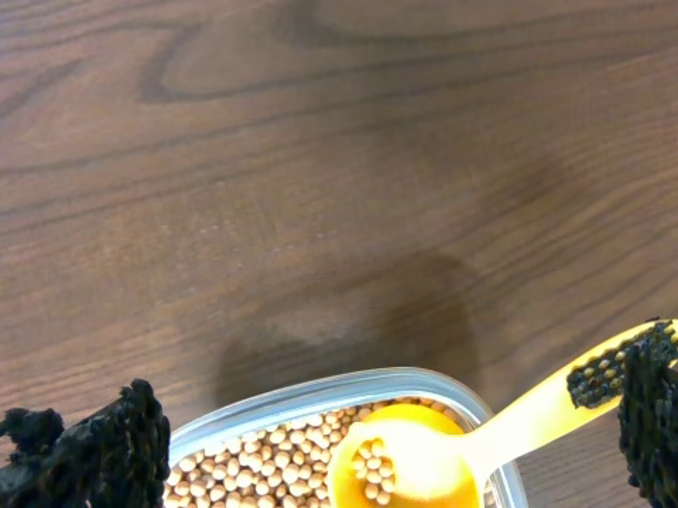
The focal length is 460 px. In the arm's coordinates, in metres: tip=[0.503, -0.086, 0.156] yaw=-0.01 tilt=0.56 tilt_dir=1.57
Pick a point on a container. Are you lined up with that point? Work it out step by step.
Container: at (355, 388)
Where the gripper would land: (379, 368)
Offset right in the picture ≈ -0.010 m
Offset up in the picture ≈ -0.008 m
Picture right, in the arm's axes = (cos(yaw), sin(yaw)) = (cos(-0.01), sin(-0.01)) = (1.000, -0.010)
Picture up, in the arm's axes = (-sin(yaw), cos(yaw)) = (0.010, 1.000)
Move = offset right × picture right + offset up × picture up = -0.010 × (1.000, -0.010) + (-0.008) × (0.010, 1.000) = (-0.010, -0.008) m
New position = tip + move = (0.503, -0.086) + (-0.010, -0.008) = (0.493, -0.094) m
Distance to move = √((-0.010)² + (-0.008)²) = 0.013 m
Lined up (within 0.02 m)? 0.013 < 0.02, so yes
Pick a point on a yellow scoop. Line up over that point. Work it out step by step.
Yellow scoop: at (445, 459)
Where the gripper would land: (379, 368)
Offset right in the picture ≈ 0.026 m
Offset up in the picture ≈ -0.035 m
Picture right, in the arm's axes = (cos(yaw), sin(yaw)) = (cos(-0.01), sin(-0.01)) = (1.000, -0.010)
Picture up, in the arm's axes = (-sin(yaw), cos(yaw)) = (0.010, 1.000)
Move = offset right × picture right + offset up × picture up = 0.026 × (1.000, -0.010) + (-0.035) × (0.010, 1.000) = (0.026, -0.035) m
New position = tip + move = (0.503, -0.086) + (0.026, -0.035) = (0.529, -0.121) m
Distance to move = √(0.026² + (-0.035)²) = 0.044 m
Already lined up (within 0.02 m)? 0.044 ≥ 0.02, so no
